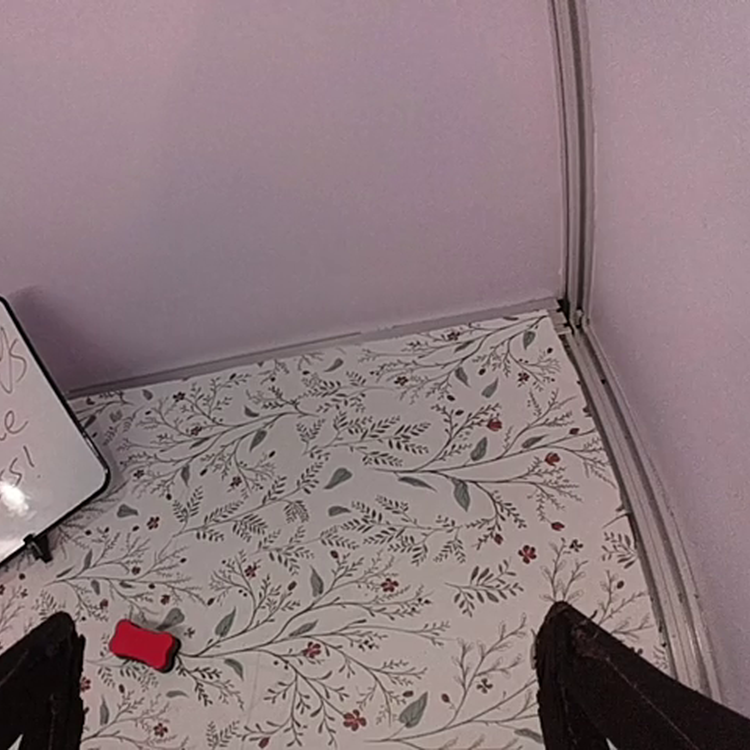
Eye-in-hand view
<question>Say the move that gets the fingers lined up with the small red eraser at (155, 649).
(1) 139 mm right, 336 mm down
(2) 139 mm right, 336 mm up
(3) 139 mm left, 336 mm down
(4) 139 mm left, 336 mm up</question>
<answer>3</answer>
<question>How far in the gripper's pointing direction does the small red eraser at (155, 649) lie beyond the fingertips?
(1) 105 mm
(2) 228 mm</question>
<answer>2</answer>
